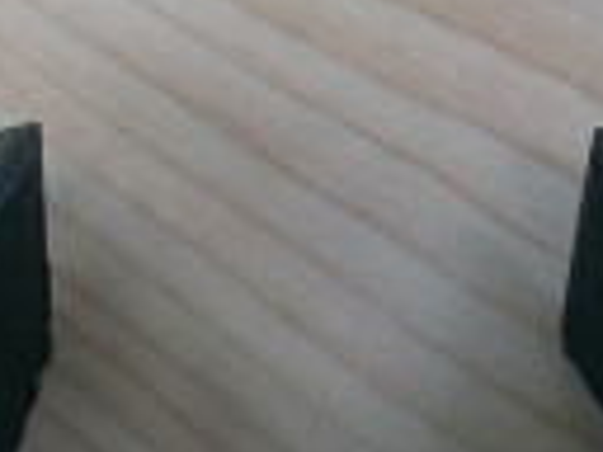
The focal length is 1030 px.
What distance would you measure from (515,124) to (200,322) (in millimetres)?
45

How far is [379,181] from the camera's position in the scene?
0.118m

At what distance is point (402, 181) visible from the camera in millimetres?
118

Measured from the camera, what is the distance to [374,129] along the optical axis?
0.397ft

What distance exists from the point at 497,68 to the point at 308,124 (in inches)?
0.98

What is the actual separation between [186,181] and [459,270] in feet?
0.104

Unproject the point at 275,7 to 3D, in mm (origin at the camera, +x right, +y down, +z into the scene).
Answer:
(-3, -28, 128)

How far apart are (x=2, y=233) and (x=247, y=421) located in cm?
3.7

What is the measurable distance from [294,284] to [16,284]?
3.7 cm

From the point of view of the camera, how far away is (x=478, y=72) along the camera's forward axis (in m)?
0.126

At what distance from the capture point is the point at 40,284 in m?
0.102

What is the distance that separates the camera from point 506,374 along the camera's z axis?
10.9 cm

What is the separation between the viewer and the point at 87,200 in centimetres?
11.4

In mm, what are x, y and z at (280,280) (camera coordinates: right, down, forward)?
(-2, 6, 111)

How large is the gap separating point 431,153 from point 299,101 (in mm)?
17

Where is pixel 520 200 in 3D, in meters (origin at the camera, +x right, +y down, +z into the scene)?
(0.024, -0.003, 0.118)

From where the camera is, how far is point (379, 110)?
12.2cm

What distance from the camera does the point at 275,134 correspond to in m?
0.120
